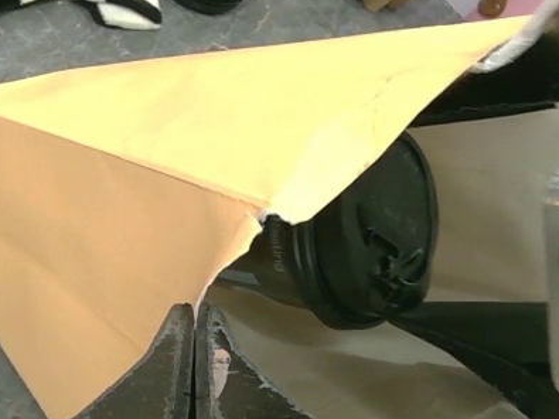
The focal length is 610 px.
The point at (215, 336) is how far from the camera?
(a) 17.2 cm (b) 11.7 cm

b

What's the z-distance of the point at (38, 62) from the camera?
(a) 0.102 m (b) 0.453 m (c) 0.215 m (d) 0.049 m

b

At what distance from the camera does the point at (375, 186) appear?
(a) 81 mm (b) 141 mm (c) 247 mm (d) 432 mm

c

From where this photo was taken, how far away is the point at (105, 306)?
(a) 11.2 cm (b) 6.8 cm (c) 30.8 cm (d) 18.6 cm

d

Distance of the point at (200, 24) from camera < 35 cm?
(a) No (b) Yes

a

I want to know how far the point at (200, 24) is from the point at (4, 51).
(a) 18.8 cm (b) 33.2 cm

a

